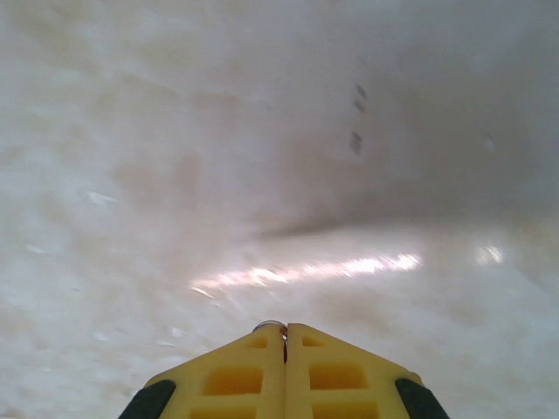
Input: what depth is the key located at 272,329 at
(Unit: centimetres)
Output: 8.6 centimetres
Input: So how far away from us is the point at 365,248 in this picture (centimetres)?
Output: 12.5 centimetres
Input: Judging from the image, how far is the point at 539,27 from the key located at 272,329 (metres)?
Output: 0.108 metres
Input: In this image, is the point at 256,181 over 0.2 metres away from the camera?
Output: no
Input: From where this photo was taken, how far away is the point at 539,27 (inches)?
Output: 3.7 inches
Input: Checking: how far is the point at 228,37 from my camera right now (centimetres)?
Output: 11.5 centimetres
